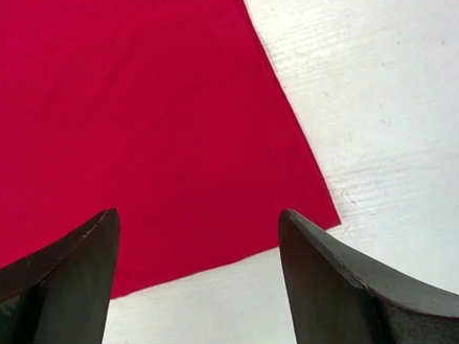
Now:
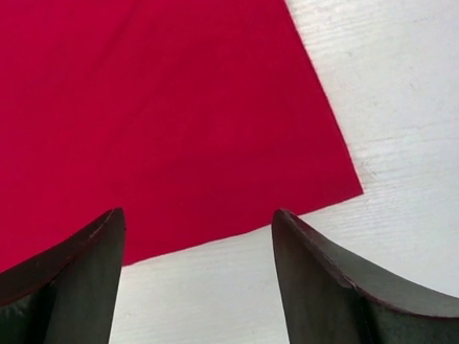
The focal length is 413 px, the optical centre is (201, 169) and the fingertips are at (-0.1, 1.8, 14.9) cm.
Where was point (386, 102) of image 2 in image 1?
[361, 137]
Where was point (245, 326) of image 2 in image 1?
out of view
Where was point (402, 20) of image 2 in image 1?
[371, 63]
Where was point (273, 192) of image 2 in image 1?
[258, 223]
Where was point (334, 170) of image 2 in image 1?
[314, 201]
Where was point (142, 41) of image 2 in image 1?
[135, 85]
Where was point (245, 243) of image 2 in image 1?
[235, 271]
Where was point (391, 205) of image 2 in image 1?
[370, 231]
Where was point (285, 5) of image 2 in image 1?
[265, 52]
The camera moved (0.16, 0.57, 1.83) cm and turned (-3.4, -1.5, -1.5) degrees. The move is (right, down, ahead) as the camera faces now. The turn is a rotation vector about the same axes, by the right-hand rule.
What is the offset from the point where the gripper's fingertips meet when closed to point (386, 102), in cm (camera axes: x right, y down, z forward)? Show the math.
In image 1: (361, 137)
Lens distortion: small
With the camera's turn undone = (361, 137) rotated by (3.4, 1.5, 1.5) degrees = (376, 116)
Disparity in y = 116 − 102 = 14 px
Pixels from centre = 116 − 169 = -53 px
Depth = (focal length × move down − pixels from centre × move ahead) / disparity = (413 × 0.57 − (-53) × 1.83) / 14 = (235.41 − (-96.99)) / 14 = 332.4 / 14 = 23.7 cm
Right of the camera = (x − centre x) × depth / focal length = (386 − 201) × 23.7 / 413 = 10.6 cm
Down from the camera = (y − centre y) × depth / focal length = (102 − 169) × 23.7 / 413 = -3.8 cm
Offset = (right, down, depth) − fingertips = (10.6, -3.8, 23.7) − (-0.1, 1.8, 14.9) = (10.7, -5.6, 8.8) cm
Would closing now pinch that exact spot? no
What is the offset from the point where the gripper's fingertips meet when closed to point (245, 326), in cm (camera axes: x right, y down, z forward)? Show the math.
In image 1: out of view, so can't triangulate
Estimated depth ≈ 26.8 cm
Right of the camera = (x − centre x) × depth / focal length = (245 − 201) × 26.8 / 413 = 2.9 cm
Down from the camera = (y − centre y) × depth / focal length = (326 − 169) × 26.8 / 413 = 10.2 cm
Offset = (right, down, depth) − fingertips = (2.9, 10.2, 26.8) − (-0.1, 1.8, 14.9) = (3.0, 8.4, 11.9) cm
Would closing now pinch that exact spot? no
